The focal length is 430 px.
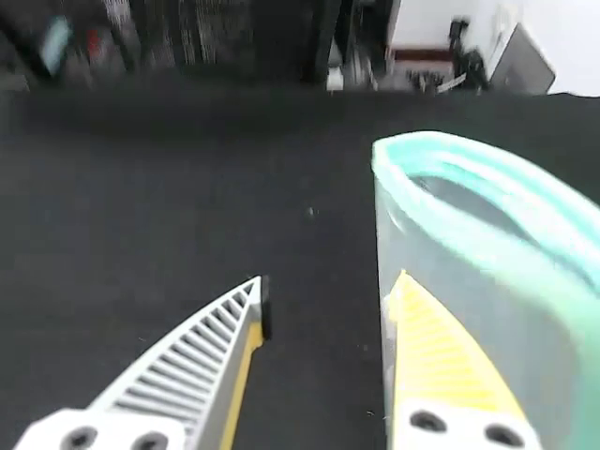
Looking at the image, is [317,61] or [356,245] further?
[317,61]

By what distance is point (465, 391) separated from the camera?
0.082 meters

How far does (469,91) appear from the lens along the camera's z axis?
0.526 m

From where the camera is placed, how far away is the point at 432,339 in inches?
3.98

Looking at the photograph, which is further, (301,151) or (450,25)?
(450,25)

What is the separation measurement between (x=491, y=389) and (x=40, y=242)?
15.55 inches

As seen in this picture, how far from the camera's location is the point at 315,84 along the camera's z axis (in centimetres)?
72.6

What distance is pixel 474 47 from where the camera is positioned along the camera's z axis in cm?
173.4

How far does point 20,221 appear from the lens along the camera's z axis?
393 millimetres

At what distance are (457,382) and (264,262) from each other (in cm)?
29.0

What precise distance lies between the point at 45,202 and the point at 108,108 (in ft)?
0.473

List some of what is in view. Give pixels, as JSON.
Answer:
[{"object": "pouch wall", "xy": [487, 216]}]

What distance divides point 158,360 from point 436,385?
5.8 centimetres

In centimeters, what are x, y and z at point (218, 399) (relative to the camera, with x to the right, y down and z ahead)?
(-1.5, 3.7, 8.8)

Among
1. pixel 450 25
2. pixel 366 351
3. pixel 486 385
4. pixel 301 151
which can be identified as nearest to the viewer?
pixel 486 385

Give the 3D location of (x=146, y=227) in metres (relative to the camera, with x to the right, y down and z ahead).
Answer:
(-0.131, 0.007, 0.392)

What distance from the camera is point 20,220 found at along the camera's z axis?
1.292 feet

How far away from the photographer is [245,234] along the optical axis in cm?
38.9
